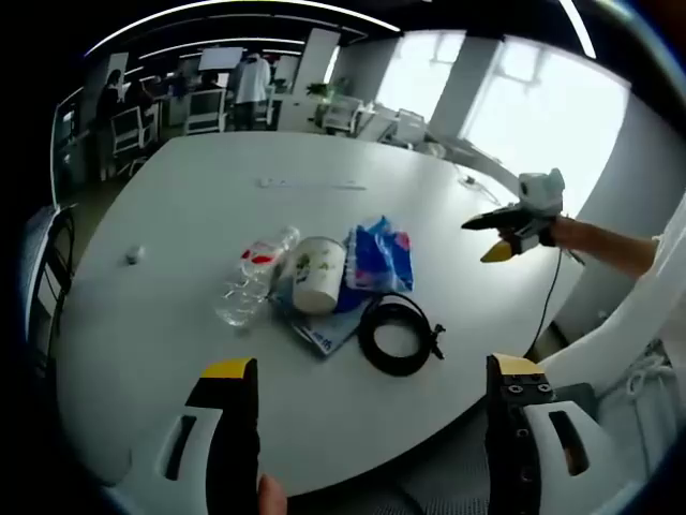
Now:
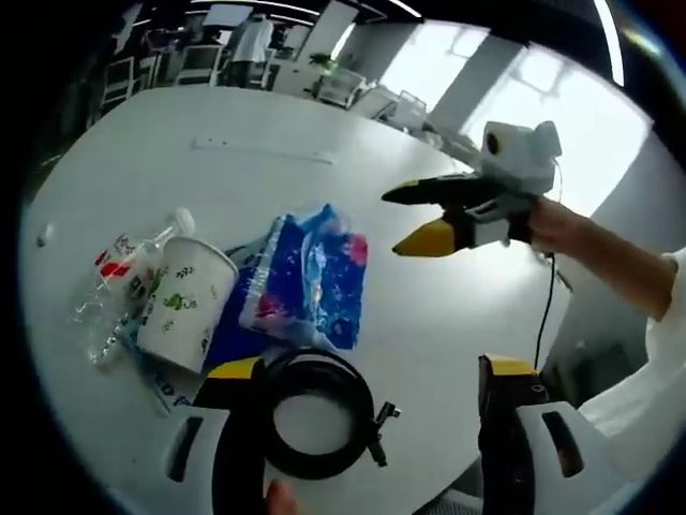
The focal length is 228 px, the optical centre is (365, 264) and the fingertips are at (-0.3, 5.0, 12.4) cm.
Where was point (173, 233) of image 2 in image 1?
[295, 238]
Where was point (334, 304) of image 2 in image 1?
[397, 271]
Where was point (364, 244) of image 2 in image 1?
[407, 237]
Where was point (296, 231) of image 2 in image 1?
[365, 234]
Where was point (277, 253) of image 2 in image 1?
[357, 247]
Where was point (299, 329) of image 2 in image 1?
[384, 282]
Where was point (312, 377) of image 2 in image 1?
[393, 312]
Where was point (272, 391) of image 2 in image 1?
[371, 321]
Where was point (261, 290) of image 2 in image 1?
[353, 267]
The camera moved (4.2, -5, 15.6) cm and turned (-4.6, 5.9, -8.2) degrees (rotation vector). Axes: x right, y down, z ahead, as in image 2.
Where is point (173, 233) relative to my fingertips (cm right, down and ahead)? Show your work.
Match in image 1: (295, 238)
Lens distortion: too large to triangulate
Estimated depth ≈ 15.4 cm
Right of the camera ≈ -17.9 cm
Down from the camera ≈ -2.9 cm
From the fingertips = (right, down, depth) - fingertips = (-17.9, -2.9, 15.4) - (-0.3, 5.0, 12.4) = (-17.6, -7.9, 3.0) cm
Between the fingers? no
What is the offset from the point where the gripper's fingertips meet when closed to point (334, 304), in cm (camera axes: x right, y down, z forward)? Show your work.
Match in image 1: (397, 271)
Lens distortion: small
Without the rotation = (397, 271) rotated by (4.6, -5.9, 8.2) degrees = (373, 256)
Shift in y = 256 - 304 = -48 px
Pixels from centre = 256 - 264 = -8 px
Depth = (focal length · move down - pixels from centre · move ahead) / shift = (228 · (-5) - (-8) · 15.6) / (-48) = (-1140 - (-124.8)) / (-48) = -1015.2 / (-48) = 21.2 cm
Right of the camera = (x - centre x) · depth / focal length = (334 - 365) · 21.2 / 228 = -2.9 cm
Down from the camera = (y - centre y) · depth / focal length = (304 - 264) · 21.2 / 228 = 3.7 cm
From the fingertips = (right, down, depth) - fingertips = (-2.9, 3.7, 21.2) - (-0.3, 5.0, 12.4) = (-2.6, -1.3, 8.8) cm
Between the fingers? no
